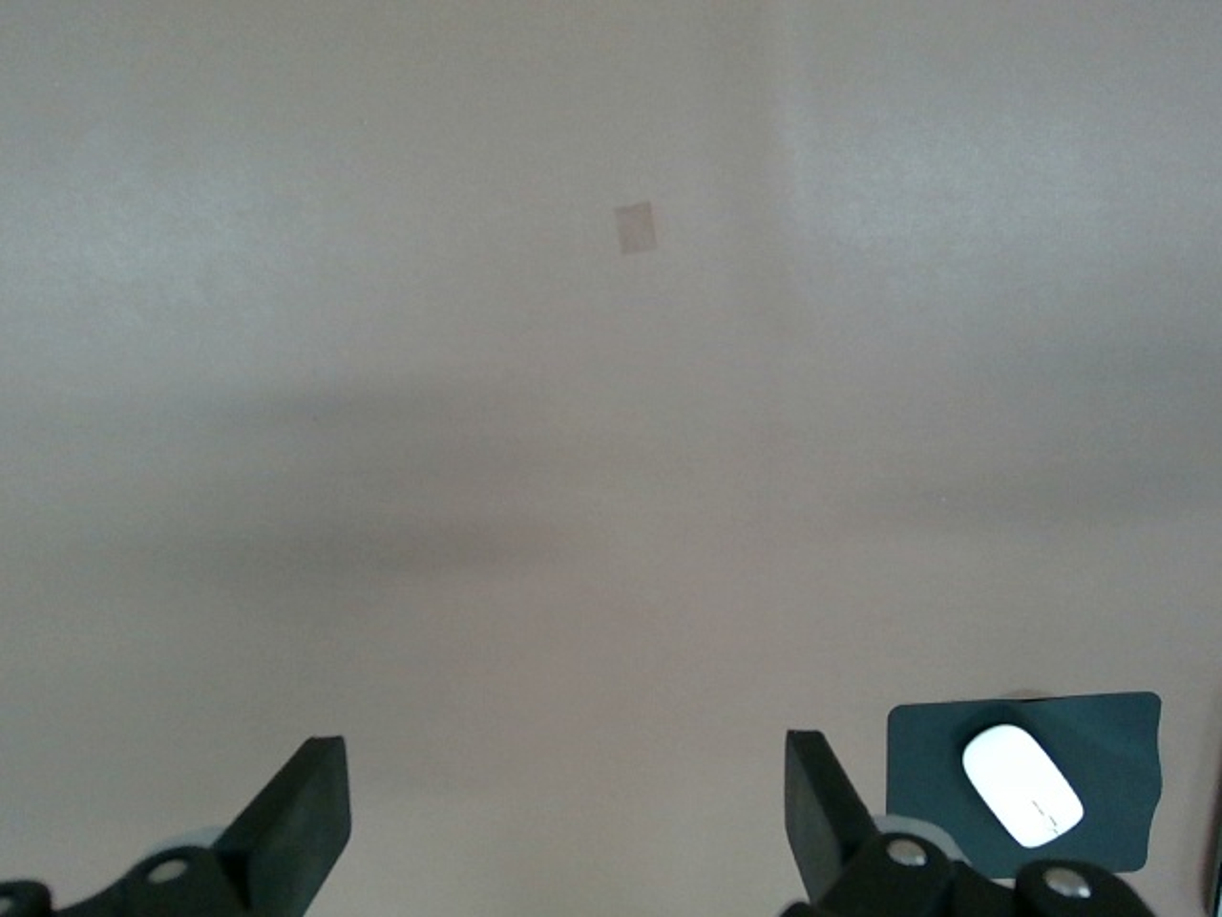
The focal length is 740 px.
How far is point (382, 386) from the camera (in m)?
0.501
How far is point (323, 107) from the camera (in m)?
0.461
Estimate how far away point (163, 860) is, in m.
0.104
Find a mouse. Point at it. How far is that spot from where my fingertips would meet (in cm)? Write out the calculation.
Where the fingertips would meet: pixel (570, 746), depth ≈ 16.4 cm
Mouse: pixel (1022, 784), depth ≈ 54.4 cm
Ahead = object depth − fingertip depth = 54.4 − 16.4 = 38.0 cm
Right of the fingertips ≈ 31.1 cm
Down from the fingertips ≈ 17.3 cm
Straight-line distance = √(ahead² + right² + down²) = √(38.0² + 31.1² + 17.3²) = 52.1 cm
